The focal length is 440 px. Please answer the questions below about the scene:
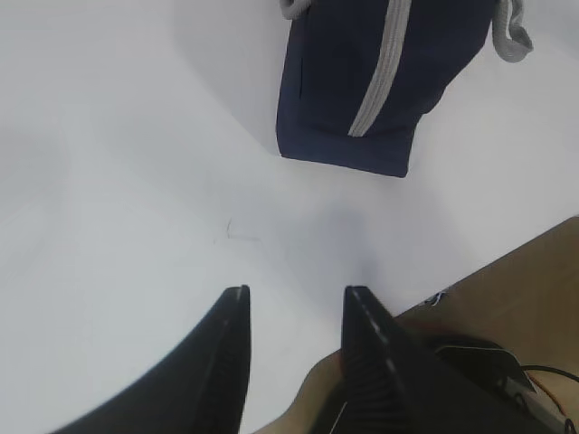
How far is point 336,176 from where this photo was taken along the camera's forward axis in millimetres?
470

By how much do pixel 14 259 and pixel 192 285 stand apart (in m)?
0.174

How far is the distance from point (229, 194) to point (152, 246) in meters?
0.092

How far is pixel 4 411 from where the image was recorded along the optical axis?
0.400m

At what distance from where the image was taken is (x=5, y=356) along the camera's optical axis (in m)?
0.412

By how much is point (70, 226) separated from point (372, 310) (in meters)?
0.419

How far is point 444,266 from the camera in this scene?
45.0 centimetres

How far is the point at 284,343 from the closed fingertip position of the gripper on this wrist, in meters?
0.320

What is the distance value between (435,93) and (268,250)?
213 millimetres

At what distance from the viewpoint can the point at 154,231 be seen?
44.8 centimetres

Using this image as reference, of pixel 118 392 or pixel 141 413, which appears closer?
pixel 141 413

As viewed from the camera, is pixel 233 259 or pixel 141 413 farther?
pixel 233 259

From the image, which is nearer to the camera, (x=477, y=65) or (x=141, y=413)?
(x=141, y=413)

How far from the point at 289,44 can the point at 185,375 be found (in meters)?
0.470

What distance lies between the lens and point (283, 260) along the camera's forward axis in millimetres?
445

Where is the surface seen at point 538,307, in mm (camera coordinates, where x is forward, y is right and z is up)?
(1199, 666, -282)

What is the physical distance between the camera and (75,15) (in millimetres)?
508

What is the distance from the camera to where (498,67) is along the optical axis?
0.512 meters

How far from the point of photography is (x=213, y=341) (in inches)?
3.45

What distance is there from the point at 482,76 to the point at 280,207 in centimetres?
27.7

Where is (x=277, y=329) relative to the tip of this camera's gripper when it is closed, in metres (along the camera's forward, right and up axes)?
(0.306, -0.014, -0.090)

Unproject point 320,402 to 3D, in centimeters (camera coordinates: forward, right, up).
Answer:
(41.1, 2.9, -18.4)

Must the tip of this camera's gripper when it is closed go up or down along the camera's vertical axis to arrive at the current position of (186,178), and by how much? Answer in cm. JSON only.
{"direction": "up", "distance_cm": 5.6}

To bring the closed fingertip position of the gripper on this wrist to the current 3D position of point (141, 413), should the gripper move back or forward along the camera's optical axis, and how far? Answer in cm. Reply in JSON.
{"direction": "back", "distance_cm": 5.6}

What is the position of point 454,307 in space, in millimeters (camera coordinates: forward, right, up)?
(1191, 439, -281)
